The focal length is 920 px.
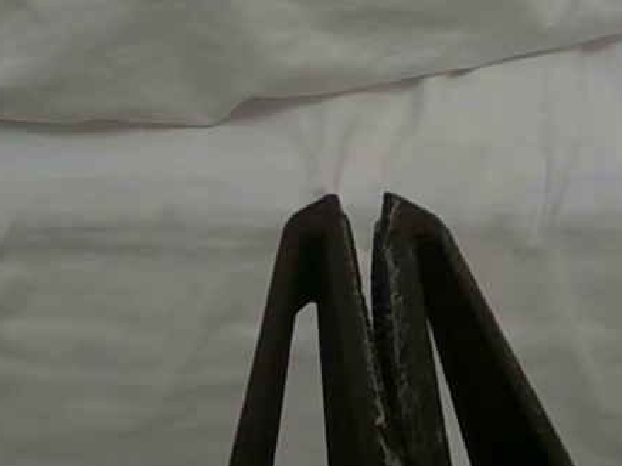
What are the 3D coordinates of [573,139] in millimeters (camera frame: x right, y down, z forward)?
(89, -32, 314)

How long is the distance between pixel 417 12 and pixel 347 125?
0.143 feet

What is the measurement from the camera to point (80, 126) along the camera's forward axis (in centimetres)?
31.3

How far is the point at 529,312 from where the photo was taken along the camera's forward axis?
0.326 metres

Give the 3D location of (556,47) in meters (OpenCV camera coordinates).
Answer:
(0.085, -0.065, 0.322)

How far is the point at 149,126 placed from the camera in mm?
312

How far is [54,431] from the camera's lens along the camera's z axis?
0.360 metres

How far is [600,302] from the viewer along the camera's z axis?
0.326m

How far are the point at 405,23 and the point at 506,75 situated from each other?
43 mm

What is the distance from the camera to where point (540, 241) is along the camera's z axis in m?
0.315

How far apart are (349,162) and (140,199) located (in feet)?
0.234

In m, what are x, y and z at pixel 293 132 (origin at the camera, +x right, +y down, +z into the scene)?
(-0.006, -0.034, 0.312)

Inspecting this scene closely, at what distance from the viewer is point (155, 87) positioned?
0.301m

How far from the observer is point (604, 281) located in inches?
12.68

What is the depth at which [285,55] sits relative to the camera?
30.2 centimetres

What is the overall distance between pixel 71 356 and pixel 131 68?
111mm

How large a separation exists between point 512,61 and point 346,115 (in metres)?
0.063
